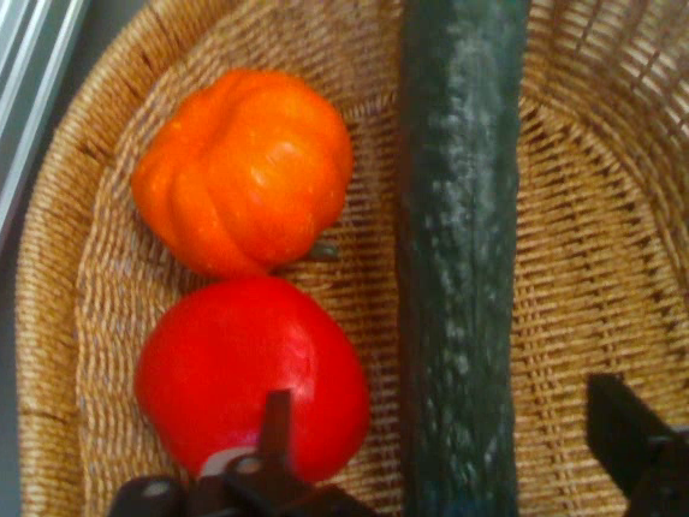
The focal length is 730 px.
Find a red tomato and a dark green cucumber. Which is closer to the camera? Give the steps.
Red tomato: at (245, 374), depth ≈ 21.5 cm
Dark green cucumber: at (457, 266), depth ≈ 19.2 cm
Comparison: 19.2 < 21.5
Closer: dark green cucumber
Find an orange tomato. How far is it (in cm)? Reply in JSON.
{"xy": [242, 168], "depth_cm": 23.9}
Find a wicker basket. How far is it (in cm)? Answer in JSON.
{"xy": [65, 362], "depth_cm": 26.3}
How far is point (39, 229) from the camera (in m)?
0.262
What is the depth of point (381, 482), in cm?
26.3
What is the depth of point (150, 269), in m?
0.289
